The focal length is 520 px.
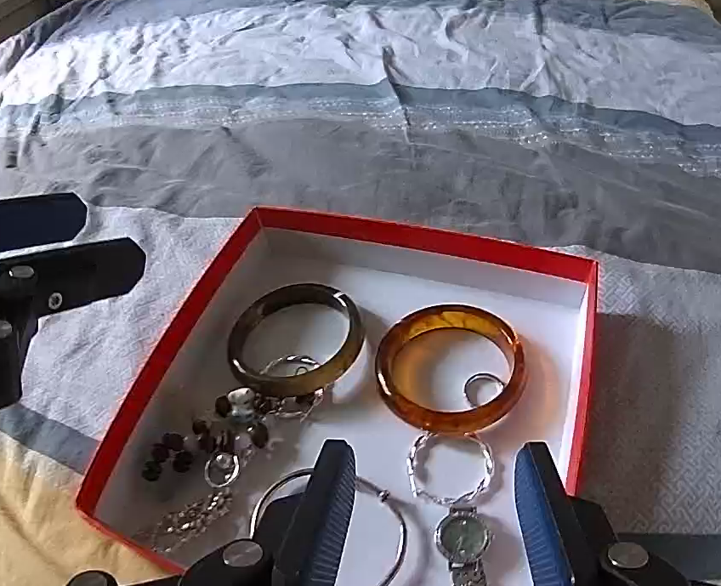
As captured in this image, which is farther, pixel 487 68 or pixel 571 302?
pixel 487 68

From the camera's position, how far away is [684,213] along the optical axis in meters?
0.337

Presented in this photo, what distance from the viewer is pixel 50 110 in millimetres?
625

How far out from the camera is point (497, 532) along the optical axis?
0.204m

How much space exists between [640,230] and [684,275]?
0.048 m

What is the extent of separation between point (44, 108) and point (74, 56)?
0.876 ft

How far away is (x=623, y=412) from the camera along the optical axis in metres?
0.229

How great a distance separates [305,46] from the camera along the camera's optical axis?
0.656m

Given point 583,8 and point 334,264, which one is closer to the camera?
point 334,264

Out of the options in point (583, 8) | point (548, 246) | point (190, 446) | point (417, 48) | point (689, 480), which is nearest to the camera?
point (689, 480)

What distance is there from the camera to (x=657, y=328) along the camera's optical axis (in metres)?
0.261

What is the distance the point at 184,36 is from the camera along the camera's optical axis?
2.534 ft

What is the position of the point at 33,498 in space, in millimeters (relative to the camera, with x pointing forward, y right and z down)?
(235, -187, 109)

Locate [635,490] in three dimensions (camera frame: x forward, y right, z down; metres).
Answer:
(0.201, 0.122, 0.089)

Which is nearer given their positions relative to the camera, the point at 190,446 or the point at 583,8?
the point at 190,446

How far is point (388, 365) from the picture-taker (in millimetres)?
259

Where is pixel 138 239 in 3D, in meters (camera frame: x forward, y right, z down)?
(0.373, -0.170, -0.042)

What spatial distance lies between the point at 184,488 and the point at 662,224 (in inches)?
13.67

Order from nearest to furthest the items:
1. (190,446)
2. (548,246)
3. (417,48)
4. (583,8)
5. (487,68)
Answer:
1. (190,446)
2. (548,246)
3. (487,68)
4. (417,48)
5. (583,8)

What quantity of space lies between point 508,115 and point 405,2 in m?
0.452

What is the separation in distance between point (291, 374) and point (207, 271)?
0.074m

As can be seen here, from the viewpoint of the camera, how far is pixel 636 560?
0.225 ft

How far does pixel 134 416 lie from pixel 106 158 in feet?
1.115
